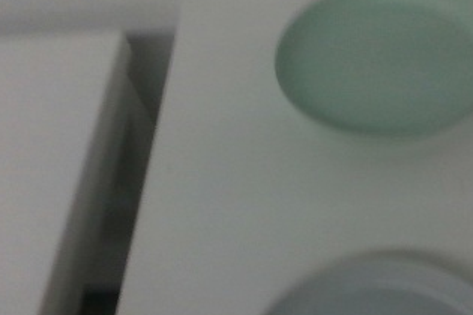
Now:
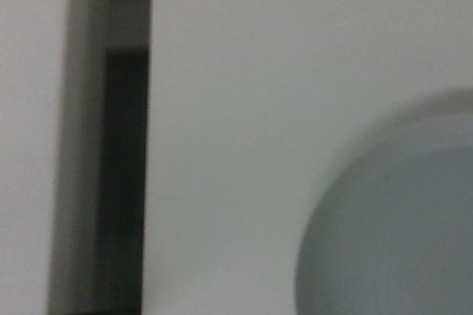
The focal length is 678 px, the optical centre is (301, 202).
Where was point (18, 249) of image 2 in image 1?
out of view
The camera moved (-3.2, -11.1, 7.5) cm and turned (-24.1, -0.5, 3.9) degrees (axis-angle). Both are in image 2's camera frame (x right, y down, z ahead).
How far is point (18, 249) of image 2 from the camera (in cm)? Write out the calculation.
Same point in image 1: out of view, so can't triangulate
Estimated depth ≈ 40.3 cm
